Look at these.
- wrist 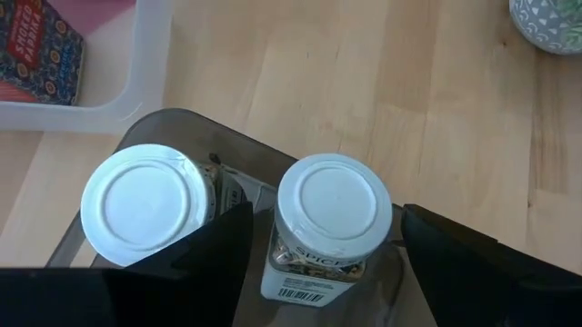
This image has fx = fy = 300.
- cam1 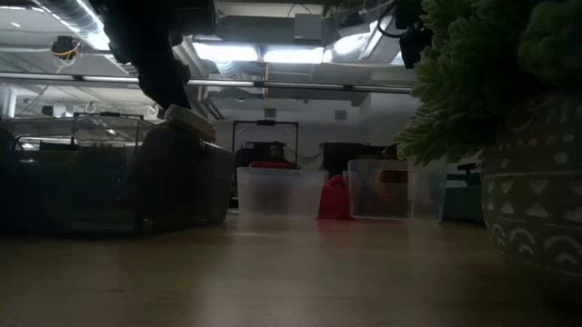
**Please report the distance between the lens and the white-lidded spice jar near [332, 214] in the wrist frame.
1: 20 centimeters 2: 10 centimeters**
2

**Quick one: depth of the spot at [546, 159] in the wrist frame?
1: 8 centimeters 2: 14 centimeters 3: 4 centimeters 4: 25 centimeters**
4

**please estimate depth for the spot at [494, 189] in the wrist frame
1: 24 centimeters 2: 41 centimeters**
1

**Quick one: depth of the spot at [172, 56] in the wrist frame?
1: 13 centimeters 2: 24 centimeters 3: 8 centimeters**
2

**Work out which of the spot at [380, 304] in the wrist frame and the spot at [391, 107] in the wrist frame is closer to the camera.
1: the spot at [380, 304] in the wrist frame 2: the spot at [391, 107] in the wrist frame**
1

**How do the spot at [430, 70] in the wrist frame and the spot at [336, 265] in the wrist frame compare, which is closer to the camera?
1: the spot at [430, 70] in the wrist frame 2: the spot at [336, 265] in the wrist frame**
2

